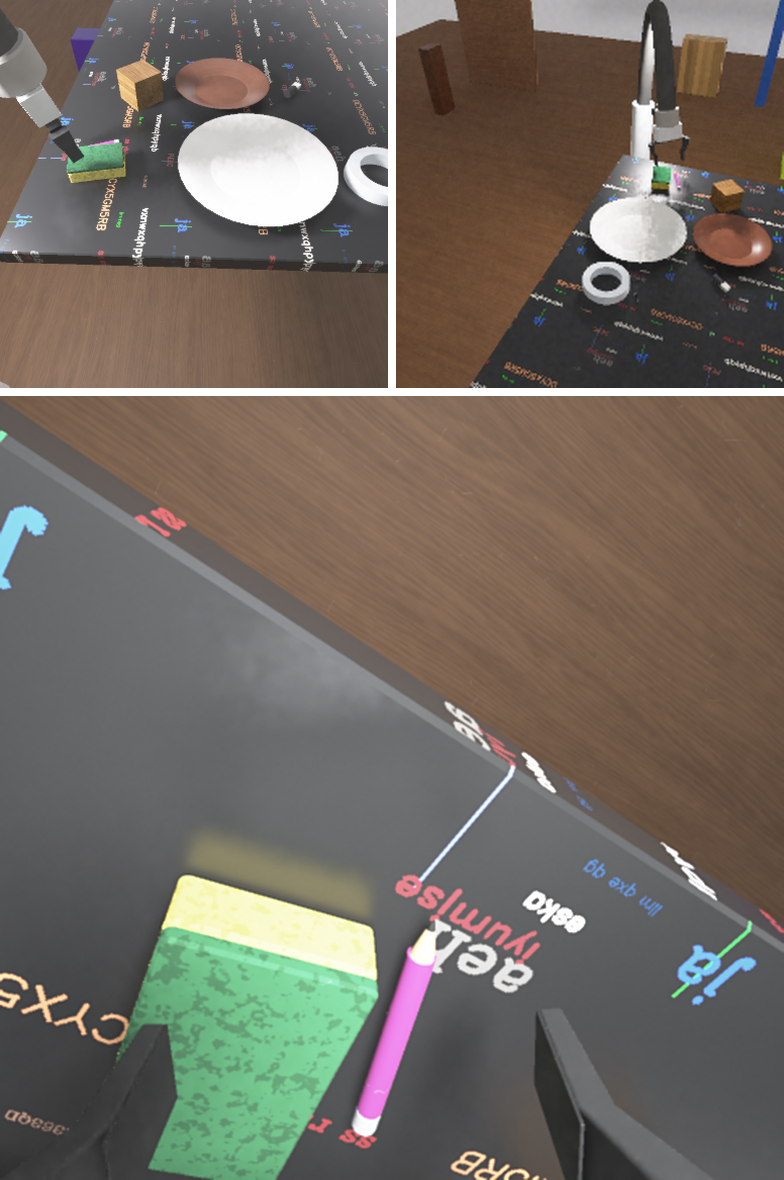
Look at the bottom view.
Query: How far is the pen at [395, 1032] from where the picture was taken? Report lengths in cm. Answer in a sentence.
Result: The range from the camera to the pen at [395, 1032] is 20.2 cm.
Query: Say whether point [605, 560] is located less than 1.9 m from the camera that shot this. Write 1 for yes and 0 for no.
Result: 1
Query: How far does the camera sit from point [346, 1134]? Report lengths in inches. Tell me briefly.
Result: Looking through the camera, point [346, 1134] is about 9.3 in away.
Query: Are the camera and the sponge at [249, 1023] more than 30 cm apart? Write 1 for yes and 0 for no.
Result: 0
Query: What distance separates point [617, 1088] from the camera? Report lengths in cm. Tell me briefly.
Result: The distance from the camera to point [617, 1088] is 23.7 cm.
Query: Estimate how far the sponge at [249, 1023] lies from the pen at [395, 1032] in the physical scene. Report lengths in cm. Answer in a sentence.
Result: The Euclidean distance from the pen at [395, 1032] to the sponge at [249, 1023] measures 5.2 cm.
